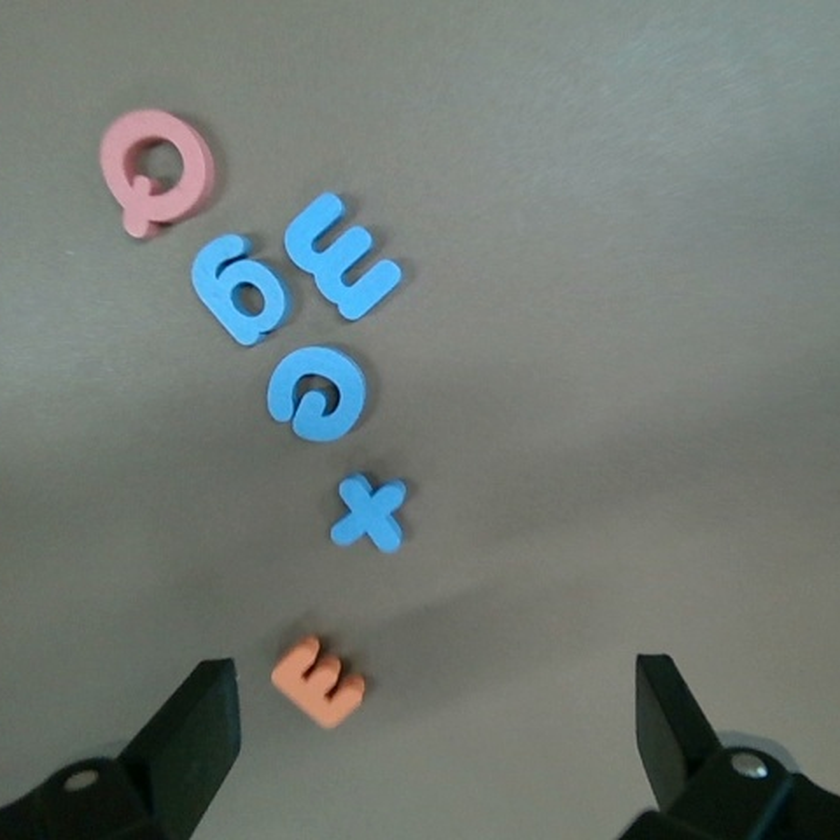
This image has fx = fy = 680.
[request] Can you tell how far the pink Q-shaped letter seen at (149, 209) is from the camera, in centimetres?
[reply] It's roughly 21.1 centimetres from the lens.
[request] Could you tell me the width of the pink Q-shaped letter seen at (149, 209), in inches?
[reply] roughly 1.3 inches
